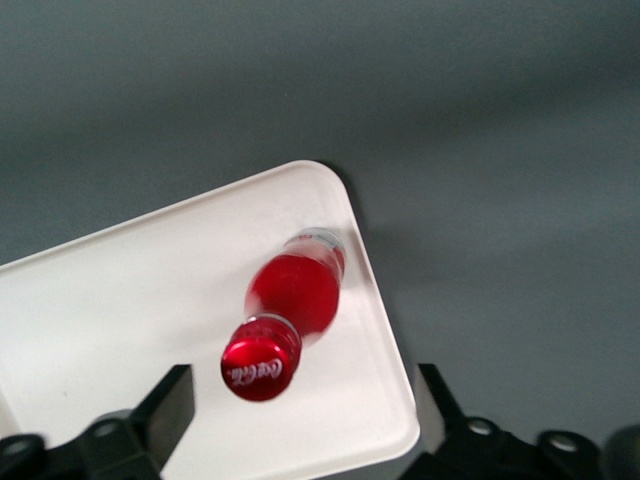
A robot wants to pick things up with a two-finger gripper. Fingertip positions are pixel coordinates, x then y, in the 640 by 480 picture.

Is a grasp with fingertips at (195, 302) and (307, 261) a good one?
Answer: No

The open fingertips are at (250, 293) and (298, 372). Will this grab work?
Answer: Yes

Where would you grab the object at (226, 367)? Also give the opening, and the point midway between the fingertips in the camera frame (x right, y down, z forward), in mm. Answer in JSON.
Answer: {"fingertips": [[219, 311], [324, 359]], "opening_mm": 50, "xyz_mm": [-23, 41, 165]}

